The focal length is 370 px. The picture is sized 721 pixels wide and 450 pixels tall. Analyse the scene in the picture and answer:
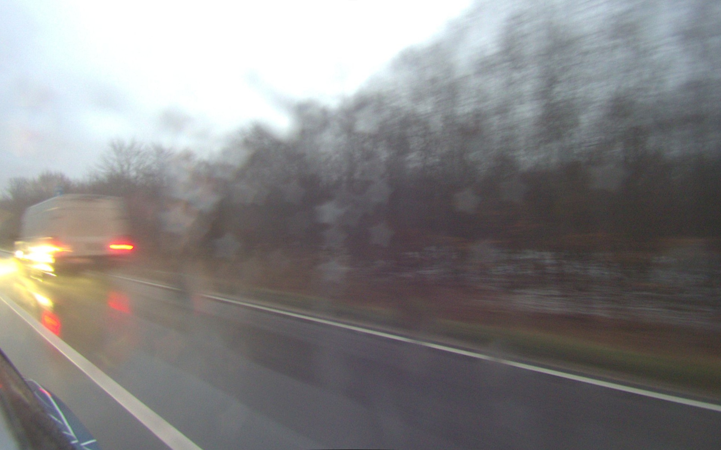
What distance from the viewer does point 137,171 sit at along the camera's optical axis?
37310mm

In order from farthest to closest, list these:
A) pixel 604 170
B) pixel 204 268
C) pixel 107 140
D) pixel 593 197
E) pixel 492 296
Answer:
pixel 107 140 > pixel 204 268 > pixel 492 296 > pixel 593 197 > pixel 604 170

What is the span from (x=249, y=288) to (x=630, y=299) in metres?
15.6

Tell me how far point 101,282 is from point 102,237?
1.17 m

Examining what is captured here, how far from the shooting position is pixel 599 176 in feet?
32.6

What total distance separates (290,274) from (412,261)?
559 cm

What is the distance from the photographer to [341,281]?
13.6 meters

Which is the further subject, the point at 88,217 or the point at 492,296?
the point at 492,296

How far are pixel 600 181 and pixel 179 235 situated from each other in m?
31.1

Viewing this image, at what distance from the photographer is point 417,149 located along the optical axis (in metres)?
14.8

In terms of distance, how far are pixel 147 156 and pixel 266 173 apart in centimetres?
2168

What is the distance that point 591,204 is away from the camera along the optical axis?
1057cm

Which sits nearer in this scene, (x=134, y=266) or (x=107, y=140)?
(x=134, y=266)

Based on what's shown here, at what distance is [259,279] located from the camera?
57.7 feet

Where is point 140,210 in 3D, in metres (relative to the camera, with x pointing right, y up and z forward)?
(-6.15, 0.38, 10.76)

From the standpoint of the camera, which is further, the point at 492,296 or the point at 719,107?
the point at 492,296

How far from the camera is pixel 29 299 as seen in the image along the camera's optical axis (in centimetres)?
861

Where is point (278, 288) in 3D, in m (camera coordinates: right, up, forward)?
(-3.51, -2.91, 17.16)

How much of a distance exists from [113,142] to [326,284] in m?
35.0

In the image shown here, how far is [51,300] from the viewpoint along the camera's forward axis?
856cm

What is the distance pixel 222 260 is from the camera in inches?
937

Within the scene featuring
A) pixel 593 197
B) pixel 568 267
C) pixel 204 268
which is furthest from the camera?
pixel 204 268

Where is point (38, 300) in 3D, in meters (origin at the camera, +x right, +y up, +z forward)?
(-7.31, -1.72, 8.66)
